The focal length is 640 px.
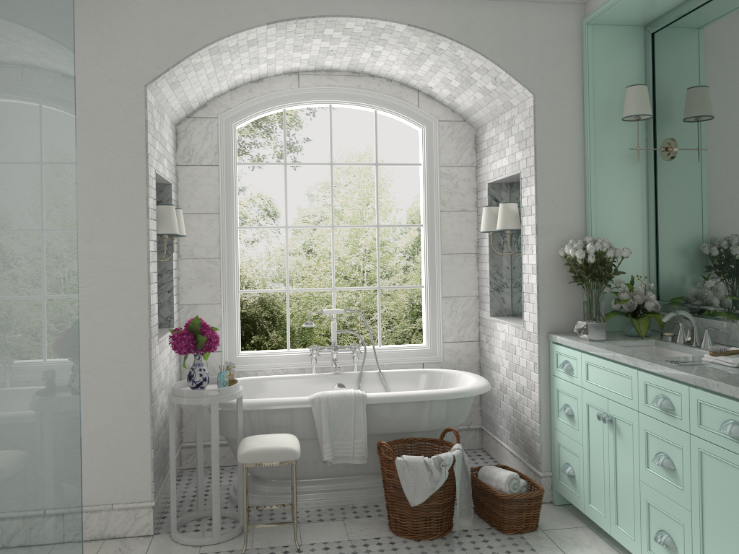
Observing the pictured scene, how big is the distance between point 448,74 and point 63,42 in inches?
115

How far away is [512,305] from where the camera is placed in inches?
206

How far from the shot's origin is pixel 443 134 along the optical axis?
5442mm

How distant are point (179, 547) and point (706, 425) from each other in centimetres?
292

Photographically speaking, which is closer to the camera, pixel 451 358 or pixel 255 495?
pixel 255 495

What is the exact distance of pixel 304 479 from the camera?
4.39 metres

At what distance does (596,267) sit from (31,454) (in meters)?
3.19

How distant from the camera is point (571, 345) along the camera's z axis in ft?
13.0

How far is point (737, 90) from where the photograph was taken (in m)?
3.52

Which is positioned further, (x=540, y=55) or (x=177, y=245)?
(x=177, y=245)

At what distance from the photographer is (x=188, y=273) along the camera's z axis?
5.11 meters

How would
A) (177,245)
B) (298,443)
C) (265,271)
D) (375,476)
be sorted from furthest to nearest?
(265,271) > (177,245) > (375,476) > (298,443)

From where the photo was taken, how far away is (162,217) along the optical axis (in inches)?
167

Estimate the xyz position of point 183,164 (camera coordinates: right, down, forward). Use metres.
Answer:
(-1.49, -0.69, 5.12)

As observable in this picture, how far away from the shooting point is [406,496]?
3.70 m

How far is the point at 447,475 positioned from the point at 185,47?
3.01m

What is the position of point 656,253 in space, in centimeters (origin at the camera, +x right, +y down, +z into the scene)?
(192, 2, 428)

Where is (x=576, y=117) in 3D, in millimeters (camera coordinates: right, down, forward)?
(1404, -903, 4342)

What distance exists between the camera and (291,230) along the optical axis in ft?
33.8

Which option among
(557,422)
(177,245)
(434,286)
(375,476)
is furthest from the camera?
(434,286)

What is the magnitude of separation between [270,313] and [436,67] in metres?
6.33

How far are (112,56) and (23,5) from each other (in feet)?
5.94

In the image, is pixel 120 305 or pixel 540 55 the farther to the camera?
pixel 540 55
